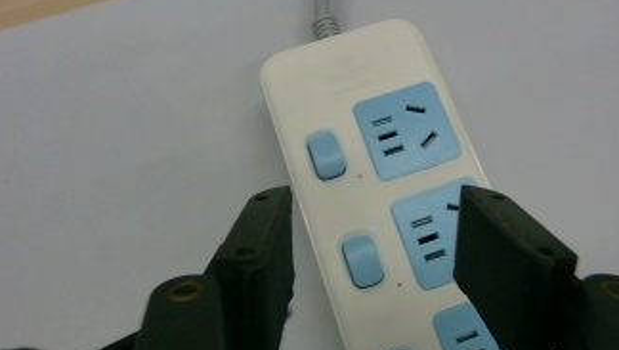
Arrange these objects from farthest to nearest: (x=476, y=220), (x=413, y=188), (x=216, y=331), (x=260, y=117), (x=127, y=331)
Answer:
1. (x=260, y=117)
2. (x=127, y=331)
3. (x=413, y=188)
4. (x=476, y=220)
5. (x=216, y=331)

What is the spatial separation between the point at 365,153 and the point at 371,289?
5.0 centimetres

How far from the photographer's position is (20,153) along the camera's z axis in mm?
204

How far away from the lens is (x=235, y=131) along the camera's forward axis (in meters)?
0.199

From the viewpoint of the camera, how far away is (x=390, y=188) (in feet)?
0.502

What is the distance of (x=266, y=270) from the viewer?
0.072m

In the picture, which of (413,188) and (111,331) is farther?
(111,331)

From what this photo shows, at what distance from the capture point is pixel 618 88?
0.621 ft

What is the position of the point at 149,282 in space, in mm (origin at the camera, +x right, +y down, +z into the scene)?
(-68, 46, 181)

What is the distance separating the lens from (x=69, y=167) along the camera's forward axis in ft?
0.657

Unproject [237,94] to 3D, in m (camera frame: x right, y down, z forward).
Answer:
(-0.034, -0.038, 0.205)

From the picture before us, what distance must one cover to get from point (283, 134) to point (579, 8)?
0.169 meters

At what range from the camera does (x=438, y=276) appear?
0.466 ft

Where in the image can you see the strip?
(386, 238)

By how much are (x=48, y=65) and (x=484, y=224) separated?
22.3 centimetres

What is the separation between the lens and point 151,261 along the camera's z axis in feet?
0.602

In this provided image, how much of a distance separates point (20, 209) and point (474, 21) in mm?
233

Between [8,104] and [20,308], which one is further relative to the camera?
[8,104]
